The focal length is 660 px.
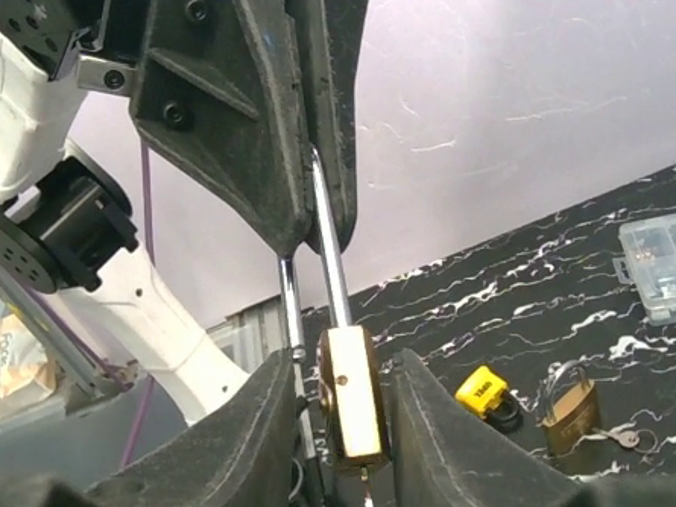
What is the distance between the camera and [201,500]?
0.07 metres

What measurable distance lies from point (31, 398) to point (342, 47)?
3.130 ft

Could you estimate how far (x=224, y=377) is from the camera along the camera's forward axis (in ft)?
1.92

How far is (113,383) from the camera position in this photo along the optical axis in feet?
3.05

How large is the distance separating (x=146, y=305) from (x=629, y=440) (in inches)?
18.01

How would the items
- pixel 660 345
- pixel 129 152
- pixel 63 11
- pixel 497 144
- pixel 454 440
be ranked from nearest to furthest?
pixel 454 440 → pixel 63 11 → pixel 660 345 → pixel 129 152 → pixel 497 144

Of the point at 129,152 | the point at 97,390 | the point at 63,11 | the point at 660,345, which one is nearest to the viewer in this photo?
the point at 63,11

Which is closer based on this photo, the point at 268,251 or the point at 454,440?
the point at 454,440

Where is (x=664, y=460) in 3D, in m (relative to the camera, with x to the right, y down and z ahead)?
(0.296, 0.188, 0.583)

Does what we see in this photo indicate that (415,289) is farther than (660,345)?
Yes

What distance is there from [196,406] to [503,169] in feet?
1.74

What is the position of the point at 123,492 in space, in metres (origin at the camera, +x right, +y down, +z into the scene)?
(-0.023, 0.026, 0.071)

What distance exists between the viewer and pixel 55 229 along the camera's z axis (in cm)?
48.6

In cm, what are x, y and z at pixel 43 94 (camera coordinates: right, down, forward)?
(-16.3, -8.7, 36.8)

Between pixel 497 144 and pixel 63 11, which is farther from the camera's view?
pixel 497 144

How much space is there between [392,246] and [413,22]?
11.92 inches

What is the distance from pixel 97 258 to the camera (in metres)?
0.51

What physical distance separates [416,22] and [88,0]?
0.55 m

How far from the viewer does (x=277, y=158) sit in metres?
0.15

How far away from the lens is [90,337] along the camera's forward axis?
36.63 inches

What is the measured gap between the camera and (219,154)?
0.18 m

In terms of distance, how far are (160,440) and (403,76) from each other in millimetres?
543

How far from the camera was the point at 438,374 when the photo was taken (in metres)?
0.75
